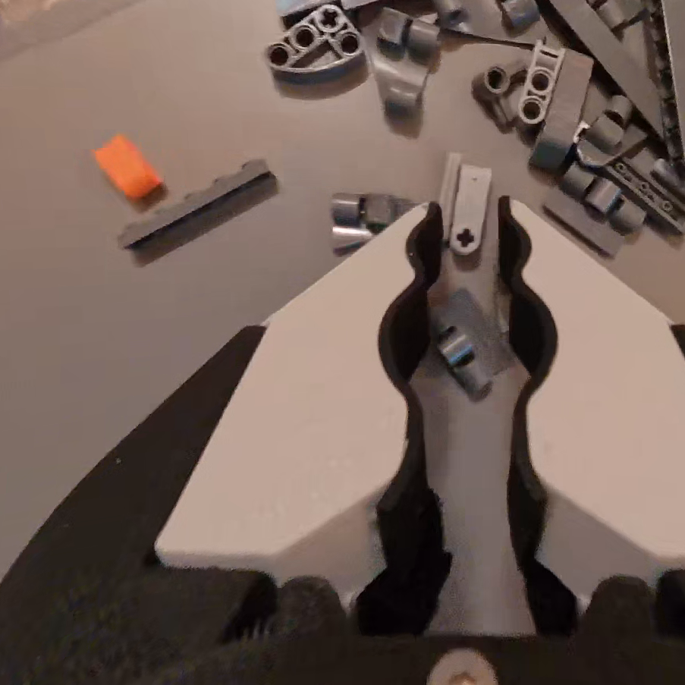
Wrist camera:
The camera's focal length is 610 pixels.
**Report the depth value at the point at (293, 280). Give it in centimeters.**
16.5 cm.

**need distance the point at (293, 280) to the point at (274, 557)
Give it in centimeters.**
10.4 cm.

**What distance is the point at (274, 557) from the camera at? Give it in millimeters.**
69 mm.

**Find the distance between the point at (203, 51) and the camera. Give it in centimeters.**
16.4 cm.

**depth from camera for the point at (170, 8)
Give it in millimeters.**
164 mm.

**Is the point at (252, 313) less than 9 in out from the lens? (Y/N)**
Y.

